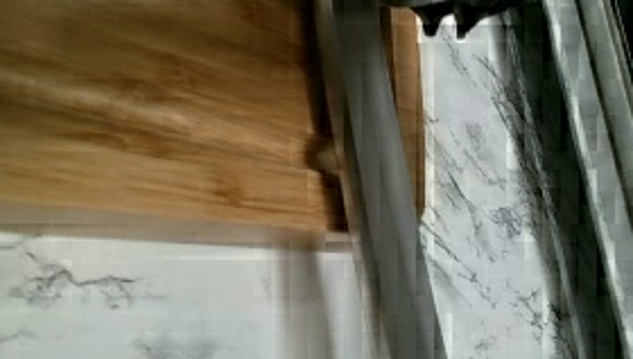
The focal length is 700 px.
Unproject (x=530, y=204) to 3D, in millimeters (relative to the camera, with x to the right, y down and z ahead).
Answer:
(97, 11, 315)

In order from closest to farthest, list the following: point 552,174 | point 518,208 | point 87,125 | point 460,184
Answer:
point 87,125 → point 460,184 → point 518,208 → point 552,174

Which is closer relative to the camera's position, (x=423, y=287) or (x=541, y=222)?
(x=423, y=287)

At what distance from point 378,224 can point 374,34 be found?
0.04 meters

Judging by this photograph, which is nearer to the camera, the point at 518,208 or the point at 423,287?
the point at 423,287

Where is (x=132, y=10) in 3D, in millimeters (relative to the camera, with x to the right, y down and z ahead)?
(-35, -32, 130)

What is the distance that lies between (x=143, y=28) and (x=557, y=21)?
0.24 metres

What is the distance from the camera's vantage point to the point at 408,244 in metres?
0.15

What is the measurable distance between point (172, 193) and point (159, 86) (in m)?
0.02

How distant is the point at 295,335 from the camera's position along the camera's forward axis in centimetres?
17.4

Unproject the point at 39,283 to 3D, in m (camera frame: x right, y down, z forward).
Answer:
(-0.049, 0.018, 0.125)

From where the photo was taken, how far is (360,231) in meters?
0.15

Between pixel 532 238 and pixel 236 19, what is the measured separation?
0.20 meters

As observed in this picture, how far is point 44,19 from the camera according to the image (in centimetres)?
11.5

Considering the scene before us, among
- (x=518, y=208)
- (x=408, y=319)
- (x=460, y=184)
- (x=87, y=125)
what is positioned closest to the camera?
(x=87, y=125)

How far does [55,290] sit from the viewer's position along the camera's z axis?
12.7 cm

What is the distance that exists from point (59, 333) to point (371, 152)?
73mm

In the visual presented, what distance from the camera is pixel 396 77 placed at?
200 millimetres

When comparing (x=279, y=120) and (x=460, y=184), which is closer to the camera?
(x=279, y=120)

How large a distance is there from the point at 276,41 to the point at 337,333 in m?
0.08

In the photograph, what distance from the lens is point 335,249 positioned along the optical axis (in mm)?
189

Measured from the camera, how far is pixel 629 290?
11.61 inches

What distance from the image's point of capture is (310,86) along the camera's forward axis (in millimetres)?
169
